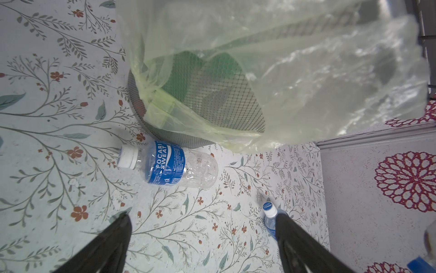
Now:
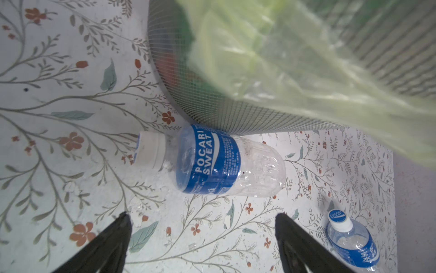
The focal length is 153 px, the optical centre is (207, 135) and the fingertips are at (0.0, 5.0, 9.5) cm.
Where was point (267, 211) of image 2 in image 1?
[214, 203]
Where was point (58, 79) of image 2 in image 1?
[68, 114]
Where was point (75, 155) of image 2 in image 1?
[77, 161]
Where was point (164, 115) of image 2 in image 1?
[138, 135]
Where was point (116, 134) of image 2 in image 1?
[104, 148]
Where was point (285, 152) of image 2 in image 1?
[229, 161]
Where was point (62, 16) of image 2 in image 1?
[73, 75]
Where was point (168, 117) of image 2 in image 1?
[141, 136]
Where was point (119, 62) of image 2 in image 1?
[108, 102]
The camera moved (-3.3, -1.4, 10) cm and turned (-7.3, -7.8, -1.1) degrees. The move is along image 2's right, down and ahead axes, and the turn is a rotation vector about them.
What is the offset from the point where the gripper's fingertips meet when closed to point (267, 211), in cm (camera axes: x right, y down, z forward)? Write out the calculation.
Same point in image 1: (214, 203)
Lens distortion: small
Corrected for the turn = (214, 203) rotated by (7.3, 7.8, 1.1) degrees = (233, 182)
Disparity in x = 233 - 267 = -34 px
Pixels from centre = 233 - 207 = 26 px
Depth = (focal length × move right - pixels from centre × move ahead) / disparity = (153 × (-3.3) - 26 × 10) / (-34) = (-504.9 - 260) / (-34) = -764.9 / (-34) = 22.5 cm
Right of the camera ≈ 8.9 cm
Down from the camera ≈ 10.6 cm
Offset = (right, down, depth) - fingertips = (8.9, 10.6, 22.5) - (0.0, 5.0, 9.5) = (8.9, 5.6, 13.0) cm
Between the fingers? no
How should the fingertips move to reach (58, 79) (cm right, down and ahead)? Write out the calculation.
Same point in image 1: (68, 114)
Lens distortion: small
Corrected for the turn = (68, 114) rotated by (7.3, 7.8, 1.1) degrees = (100, 95)
Disparity in x = 100 - 58 = 42 px
Pixels from centre = 100 - 207 = -107 px
Depth = (focal length × move right - pixels from centre × move ahead) / disparity = (153 × (-3.3) - (-107) × 10) / 42 = (-504.9 - (-1070)) / 42 = 565.1 / 42 = 13.5 cm
Right of the camera ≈ -13.2 cm
Down from the camera ≈ -4.6 cm
Offset = (right, down, depth) - fingertips = (-13.2, -4.6, 13.5) - (0.0, 5.0, 9.5) = (-13.2, -9.6, 4.0) cm
Between the fingers? no
